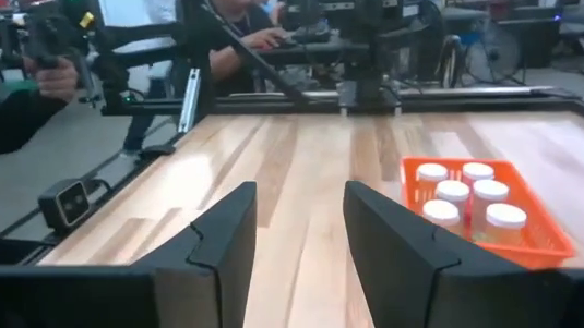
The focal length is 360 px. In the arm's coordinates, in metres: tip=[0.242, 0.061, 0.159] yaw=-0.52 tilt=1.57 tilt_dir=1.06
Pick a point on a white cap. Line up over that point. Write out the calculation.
White cap: pixel (504, 215)
Going straight down, the gripper lands: below the image
Offset right in the image ~ 0.172 m
Offset up in the image ~ 0.145 m
Image right, in the arm's axes = (cos(yaw), sin(yaw)) = (cos(-0.52), sin(-0.52)) = (0.868, -0.497)
Image up, in the arm's axes = (-sin(yaw), cos(yaw)) = (0.497, 0.868)
Move = offset right * image right + offset up * image up = 0.172 * (0.868, -0.497) + 0.145 * (0.497, 0.868) = (0.221, 0.040) m
New position = tip + move = (0.242, 0.061) + (0.221, 0.040) = (0.463, 0.101) m
Distance to move = sqrt(0.221**2 + 0.040**2) = 0.225 m
Already lined up (within 0.02 m)? 0.225 >= 0.02, so no
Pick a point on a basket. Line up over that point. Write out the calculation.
Basket: pixel (544, 250)
Going straight down, the gripper lands: below the image
Offset right in the image ~ 0.183 m
Offset up in the image ~ 0.114 m
Image right, in the arm's axes = (cos(yaw), sin(yaw)) = (cos(-0.52), sin(-0.52)) = (0.868, -0.497)
Image up, in the arm's axes = (-sin(yaw), cos(yaw)) = (0.497, 0.868)
Move = offset right * image right + offset up * image up = 0.183 * (0.868, -0.497) + 0.114 * (0.497, 0.868) = (0.216, 0.008) m
New position = tip + move = (0.242, 0.061) + (0.216, 0.008) = (0.458, 0.069) m
Distance to move = sqrt(0.216**2 + 0.008**2) = 0.216 m
Already lined up (within 0.02 m)? 0.216 >= 0.02, so no
